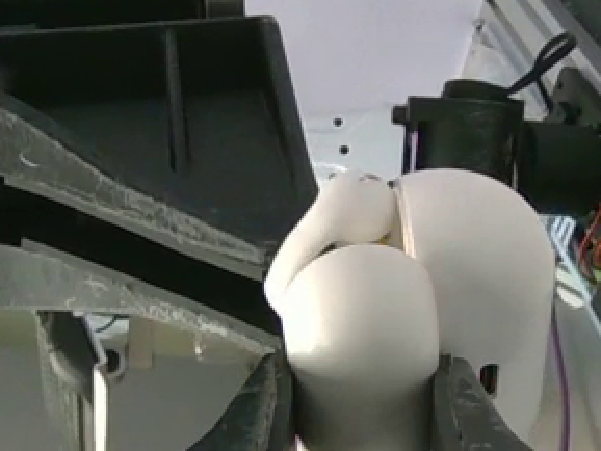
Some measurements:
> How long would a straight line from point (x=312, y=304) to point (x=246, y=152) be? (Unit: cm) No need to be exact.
6 cm
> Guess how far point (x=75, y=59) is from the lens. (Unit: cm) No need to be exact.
20 cm
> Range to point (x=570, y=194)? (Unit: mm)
580 mm
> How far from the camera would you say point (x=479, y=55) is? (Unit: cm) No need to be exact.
86 cm
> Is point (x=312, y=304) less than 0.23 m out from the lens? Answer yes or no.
yes
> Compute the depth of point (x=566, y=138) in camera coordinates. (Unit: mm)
581 mm
